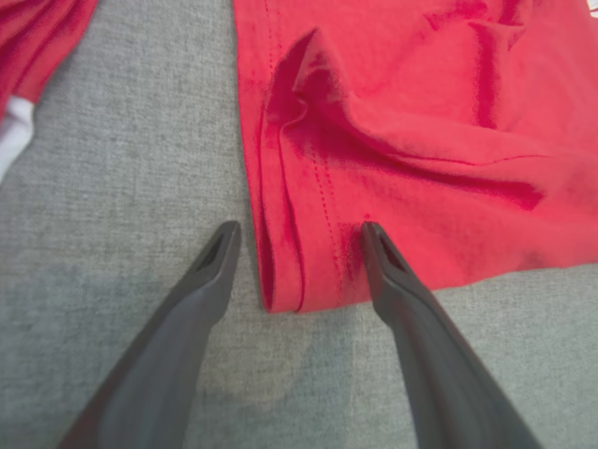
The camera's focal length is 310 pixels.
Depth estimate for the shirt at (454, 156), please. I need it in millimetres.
112
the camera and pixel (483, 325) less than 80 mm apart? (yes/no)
no
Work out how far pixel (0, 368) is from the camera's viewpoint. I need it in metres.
0.071
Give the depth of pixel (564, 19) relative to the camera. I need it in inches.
8.1
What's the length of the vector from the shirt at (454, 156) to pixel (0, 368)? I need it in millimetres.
150
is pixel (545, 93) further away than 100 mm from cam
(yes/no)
yes
